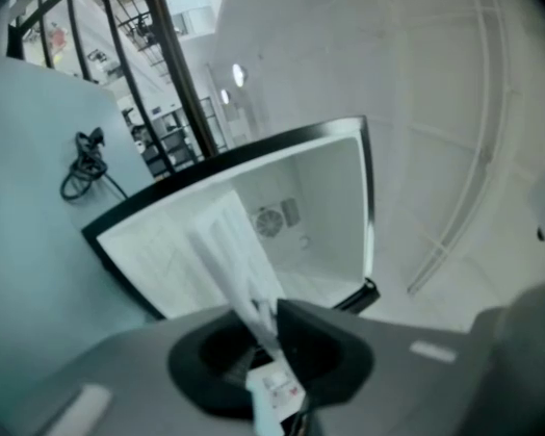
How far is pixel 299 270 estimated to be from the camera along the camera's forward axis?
473 mm

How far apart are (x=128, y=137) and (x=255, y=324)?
2.050 ft

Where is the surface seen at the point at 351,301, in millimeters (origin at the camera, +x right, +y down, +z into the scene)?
(203, 212, 352)

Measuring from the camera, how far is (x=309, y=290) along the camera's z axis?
39.7 cm

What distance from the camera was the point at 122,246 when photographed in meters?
0.157

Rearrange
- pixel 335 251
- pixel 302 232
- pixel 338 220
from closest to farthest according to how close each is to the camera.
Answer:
pixel 338 220 < pixel 335 251 < pixel 302 232

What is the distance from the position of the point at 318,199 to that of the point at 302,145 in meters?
0.218

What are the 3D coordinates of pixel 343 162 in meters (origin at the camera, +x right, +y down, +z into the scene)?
(0.131, -0.101, 0.267)

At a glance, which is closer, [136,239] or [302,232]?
[136,239]

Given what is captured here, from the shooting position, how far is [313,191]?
39.9cm

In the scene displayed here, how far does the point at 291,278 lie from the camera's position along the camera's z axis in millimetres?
454

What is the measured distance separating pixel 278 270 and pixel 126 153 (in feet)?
1.931

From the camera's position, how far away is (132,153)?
37.1 cm

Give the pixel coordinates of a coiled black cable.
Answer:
(84,162)

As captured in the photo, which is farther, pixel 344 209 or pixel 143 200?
pixel 344 209

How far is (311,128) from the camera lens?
0.187 metres

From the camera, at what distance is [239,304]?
0.266 feet

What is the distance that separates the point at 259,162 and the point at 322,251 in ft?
1.239
